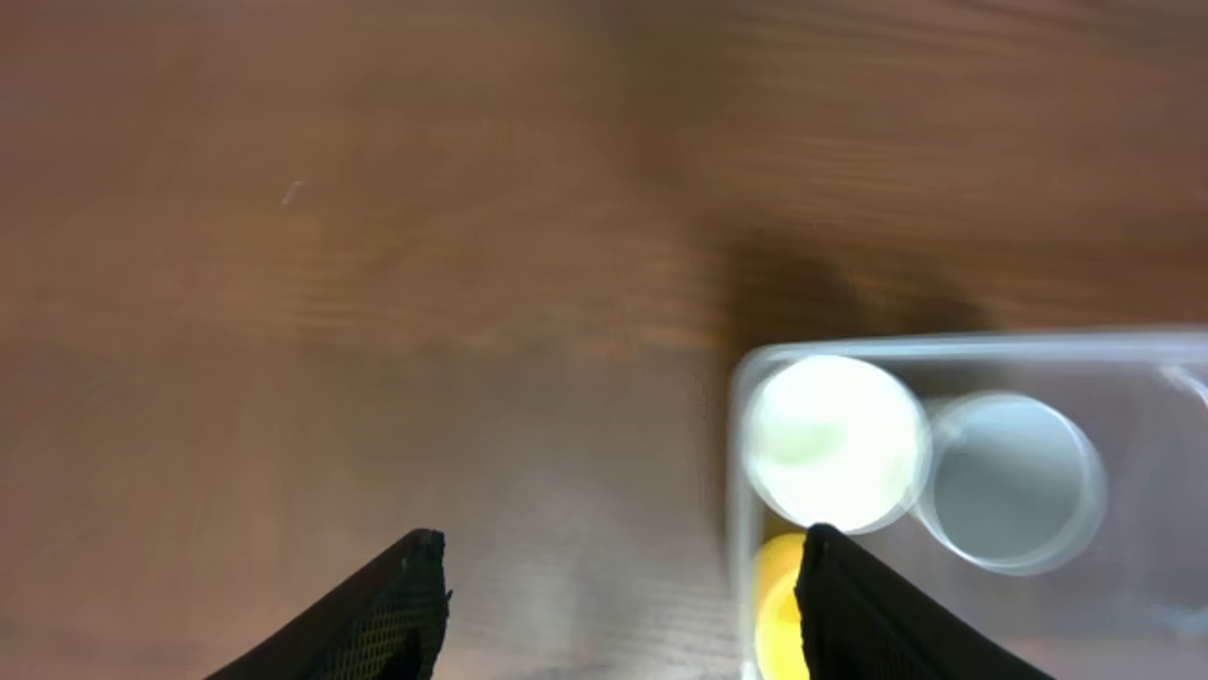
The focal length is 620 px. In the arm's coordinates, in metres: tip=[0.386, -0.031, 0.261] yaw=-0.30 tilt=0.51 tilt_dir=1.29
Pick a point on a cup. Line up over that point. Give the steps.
Cup: pixel (1012, 501)
Where the gripper would land: (613, 422)
Offset right in the image ≈ 0.190 m
Offset up in the image ≈ -0.031 m
Image right, in the arm's axes = (cos(yaw), sin(yaw)) = (cos(-0.30), sin(-0.30)) = (0.955, -0.296)
Image up, in the arm's axes = (-sin(yaw), cos(yaw)) = (0.296, 0.955)
Move = offset right × image right + offset up × image up = 0.190 × (0.955, -0.296) + (-0.031) × (0.296, 0.955) = (0.172, -0.086) m
New position = tip + move = (0.386, -0.031) + (0.172, -0.086) = (0.558, -0.117) m
Length of the move = √(0.172² + (-0.086)²) = 0.192 m
Lined up before moving (within 0.02 m)? 0.192 ≥ 0.02, so no
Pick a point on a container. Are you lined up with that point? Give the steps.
Container: pixel (1101, 620)
Where the gripper would land: (613, 422)
Offset right in the image ≈ 0.284 m
Offset up in the image ≈ -0.113 m
Image right, in the arm's axes = (cos(yaw), sin(yaw)) = (cos(-0.30), sin(-0.30)) = (0.955, -0.296)
Image up, in the arm's axes = (-sin(yaw), cos(yaw)) = (0.296, 0.955)
Move = offset right × image right + offset up × image up = 0.284 × (0.955, -0.296) + (-0.113) × (0.296, 0.955) = (0.238, -0.192) m
New position = tip + move = (0.386, -0.031) + (0.238, -0.192) = (0.624, -0.223) m
Length of the move = √(0.238² + (-0.192)²) = 0.306 m
Lined up (within 0.02 m)? 0.306 ≥ 0.02, so no
